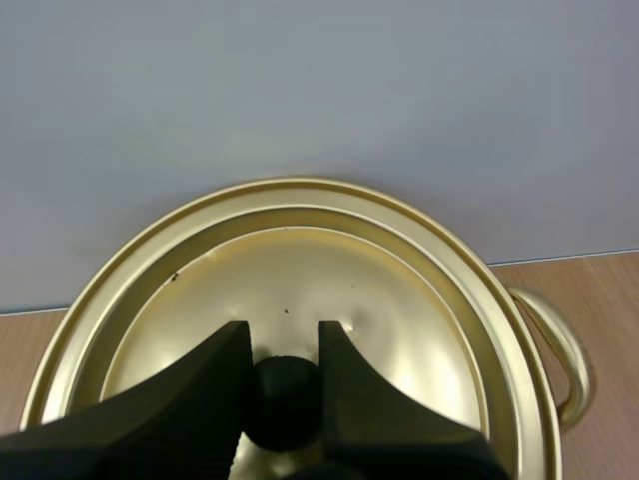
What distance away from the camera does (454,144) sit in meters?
0.157

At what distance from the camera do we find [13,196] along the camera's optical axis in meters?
0.161

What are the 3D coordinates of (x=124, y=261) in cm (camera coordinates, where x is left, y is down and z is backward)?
(8.7, 1.0, -16.6)

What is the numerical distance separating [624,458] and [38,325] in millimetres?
327

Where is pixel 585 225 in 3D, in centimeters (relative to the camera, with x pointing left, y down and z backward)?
(-15.2, -0.8, -22.6)

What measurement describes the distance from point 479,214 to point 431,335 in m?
0.081

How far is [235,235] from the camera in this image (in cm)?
17.1

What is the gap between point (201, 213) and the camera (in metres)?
0.170

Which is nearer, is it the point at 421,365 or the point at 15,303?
the point at 421,365

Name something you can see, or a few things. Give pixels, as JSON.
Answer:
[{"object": "loop handle", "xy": [559, 345]}]

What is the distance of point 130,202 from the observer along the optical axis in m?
0.169

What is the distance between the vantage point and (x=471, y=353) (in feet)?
0.473

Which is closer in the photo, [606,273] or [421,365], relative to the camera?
[421,365]

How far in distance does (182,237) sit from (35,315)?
0.480ft

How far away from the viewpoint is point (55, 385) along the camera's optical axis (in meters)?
0.143

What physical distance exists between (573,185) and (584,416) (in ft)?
0.385

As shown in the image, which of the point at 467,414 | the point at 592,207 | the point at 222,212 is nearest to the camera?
the point at 467,414

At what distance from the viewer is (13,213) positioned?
0.168 meters
